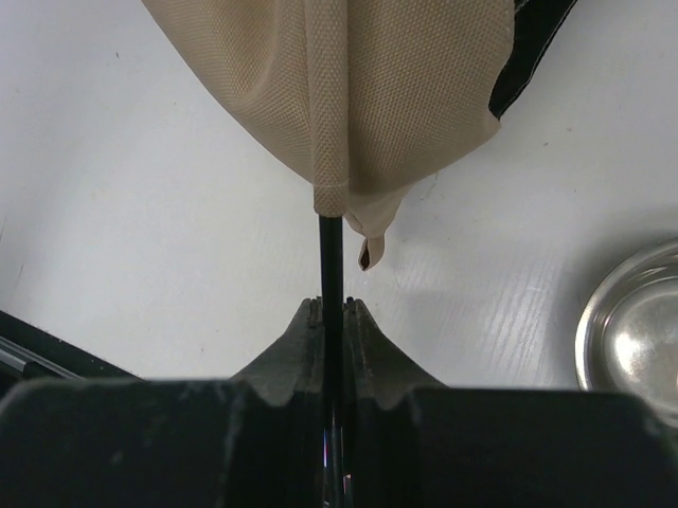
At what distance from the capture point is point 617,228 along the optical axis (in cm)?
25.4

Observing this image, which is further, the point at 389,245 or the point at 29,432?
the point at 389,245

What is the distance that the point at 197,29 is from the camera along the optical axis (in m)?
0.11

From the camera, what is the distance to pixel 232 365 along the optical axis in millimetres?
325

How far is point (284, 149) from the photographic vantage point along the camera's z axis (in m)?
0.11

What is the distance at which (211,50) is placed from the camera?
10.8 cm

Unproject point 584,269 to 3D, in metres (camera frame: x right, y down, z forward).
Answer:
(0.153, 0.006, 0.258)

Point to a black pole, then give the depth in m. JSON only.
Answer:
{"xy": [332, 265], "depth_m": 0.109}

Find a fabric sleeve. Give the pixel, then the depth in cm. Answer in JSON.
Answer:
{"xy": [326, 127], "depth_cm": 9.3}

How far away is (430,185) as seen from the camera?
29.1 cm

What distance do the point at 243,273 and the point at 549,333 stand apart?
224mm

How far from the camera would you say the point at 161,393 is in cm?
3.4

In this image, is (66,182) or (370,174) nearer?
(370,174)

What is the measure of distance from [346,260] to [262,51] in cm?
21.0

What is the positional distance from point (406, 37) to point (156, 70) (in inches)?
14.11

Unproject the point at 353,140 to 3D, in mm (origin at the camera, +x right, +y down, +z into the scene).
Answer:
(3, -29, 101)

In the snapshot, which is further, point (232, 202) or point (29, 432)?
point (232, 202)

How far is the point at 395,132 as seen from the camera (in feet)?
0.32

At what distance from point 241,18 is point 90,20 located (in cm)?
41.0
